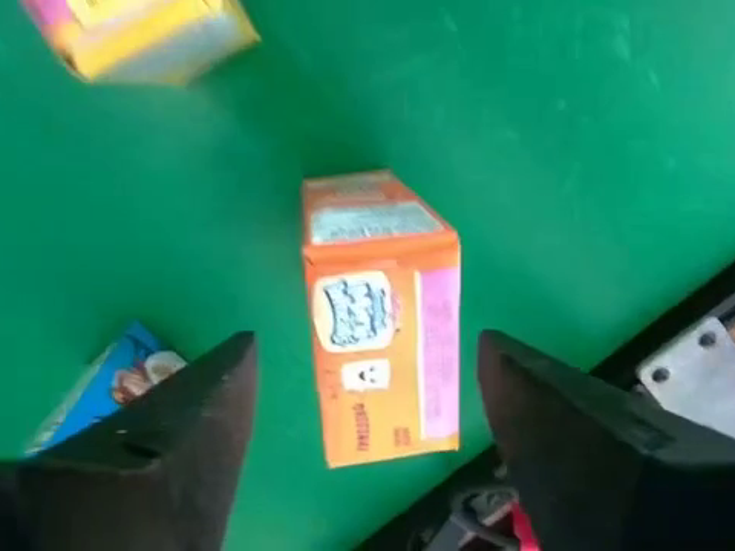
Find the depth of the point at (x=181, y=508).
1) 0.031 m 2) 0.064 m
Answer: 2) 0.064 m
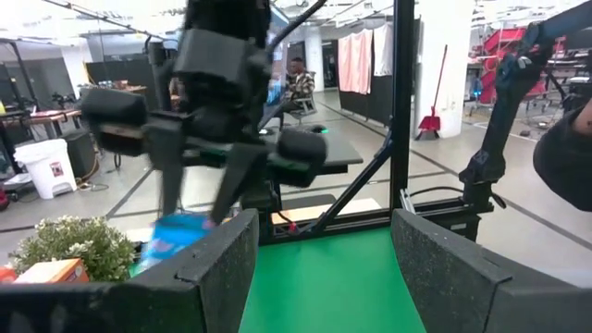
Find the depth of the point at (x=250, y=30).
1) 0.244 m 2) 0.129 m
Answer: 1) 0.244 m
